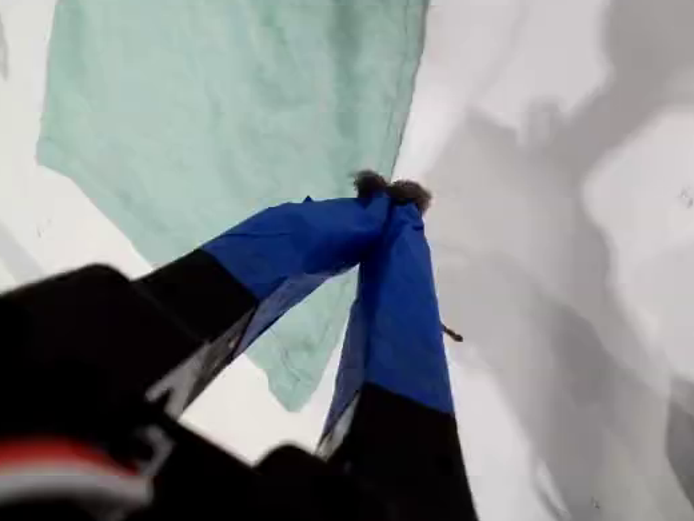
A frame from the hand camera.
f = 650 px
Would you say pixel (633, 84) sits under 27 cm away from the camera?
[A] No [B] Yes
[B]

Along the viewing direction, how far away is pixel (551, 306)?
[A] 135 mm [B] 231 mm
[B]

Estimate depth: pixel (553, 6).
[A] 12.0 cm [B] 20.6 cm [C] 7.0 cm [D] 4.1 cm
[B]

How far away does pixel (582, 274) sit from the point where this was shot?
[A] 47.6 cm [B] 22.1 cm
[B]

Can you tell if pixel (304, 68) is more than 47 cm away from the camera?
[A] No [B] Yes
[A]

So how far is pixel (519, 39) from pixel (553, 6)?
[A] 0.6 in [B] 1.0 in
[A]

